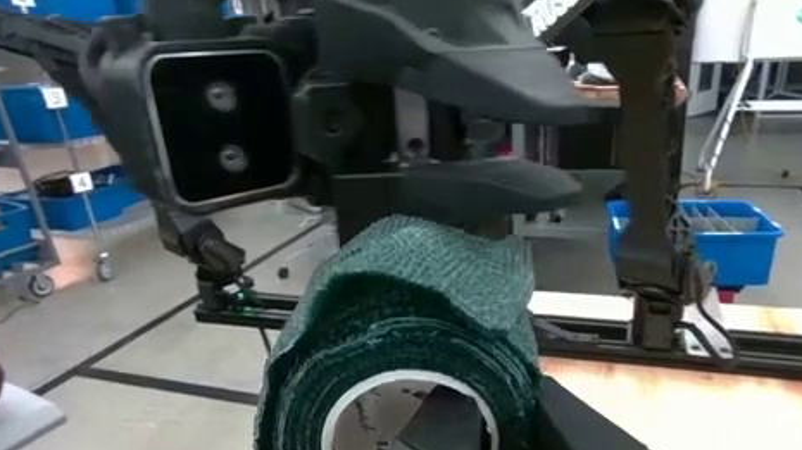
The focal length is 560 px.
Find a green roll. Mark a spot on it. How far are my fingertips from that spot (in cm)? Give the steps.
Where the fingertips would meet: pixel (507, 394), depth ~ 10.9 cm
Green roll: pixel (409, 323), depth ~ 8.7 cm
Ahead = object depth - fingertip depth = 8.7 - 10.9 = -2.2 cm
Right of the fingertips ~ -1.7 cm
Down from the fingertips ~ -1.5 cm
Distance = sqrt(ahead**2 + right**2 + down**2) = sqrt((-2.2)**2 + (-1.7)**2 + (-1.5)**2) = 3.2 cm
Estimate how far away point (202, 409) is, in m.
2.050
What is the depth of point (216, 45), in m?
0.160
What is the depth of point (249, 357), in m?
2.369
